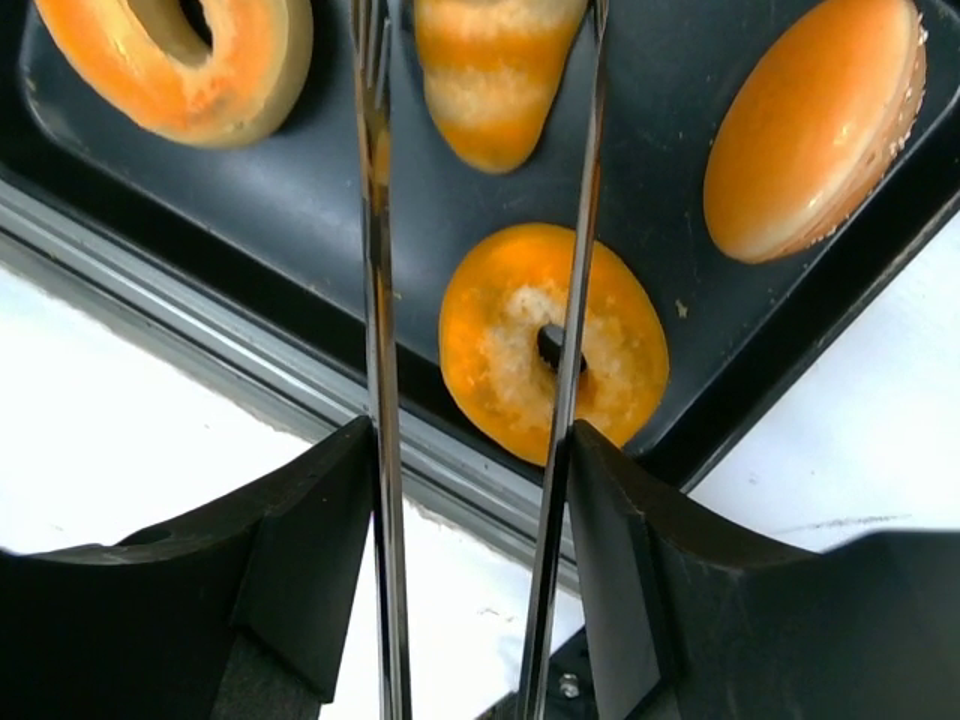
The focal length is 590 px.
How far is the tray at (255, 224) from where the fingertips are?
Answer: The gap is 15.8 centimetres.
